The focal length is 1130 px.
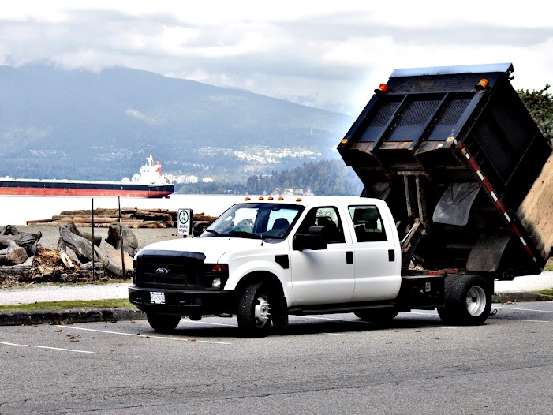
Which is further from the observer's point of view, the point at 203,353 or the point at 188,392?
the point at 203,353

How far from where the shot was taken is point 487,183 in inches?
666

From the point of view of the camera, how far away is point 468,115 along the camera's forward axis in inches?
656

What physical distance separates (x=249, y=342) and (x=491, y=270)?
16.2ft

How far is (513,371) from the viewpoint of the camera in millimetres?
11972

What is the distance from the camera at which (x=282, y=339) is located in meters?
14.6

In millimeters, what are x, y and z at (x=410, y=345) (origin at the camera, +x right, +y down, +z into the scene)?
(1680, 1724, 14194)

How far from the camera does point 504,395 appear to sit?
10.3 metres

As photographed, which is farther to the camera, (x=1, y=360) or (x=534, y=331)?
(x=534, y=331)

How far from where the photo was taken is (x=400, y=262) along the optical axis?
1650 centimetres

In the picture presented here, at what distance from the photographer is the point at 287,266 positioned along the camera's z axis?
1506 cm

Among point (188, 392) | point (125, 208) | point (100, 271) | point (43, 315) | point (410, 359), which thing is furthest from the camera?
point (125, 208)

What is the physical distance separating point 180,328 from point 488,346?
4457mm

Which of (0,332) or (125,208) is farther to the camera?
(125,208)

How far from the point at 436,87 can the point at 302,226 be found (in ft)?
12.1

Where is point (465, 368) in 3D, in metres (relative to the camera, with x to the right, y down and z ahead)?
(2.03, 1.72, 12.13)

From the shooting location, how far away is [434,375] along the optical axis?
453 inches

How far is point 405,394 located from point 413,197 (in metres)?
7.93

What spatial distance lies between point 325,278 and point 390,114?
3.69 m

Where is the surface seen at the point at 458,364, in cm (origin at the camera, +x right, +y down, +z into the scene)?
(199, 172, 1237)

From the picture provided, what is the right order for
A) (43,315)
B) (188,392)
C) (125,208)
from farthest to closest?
1. (125,208)
2. (43,315)
3. (188,392)

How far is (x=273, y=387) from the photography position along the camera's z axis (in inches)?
417

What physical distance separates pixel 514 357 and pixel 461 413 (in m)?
3.97
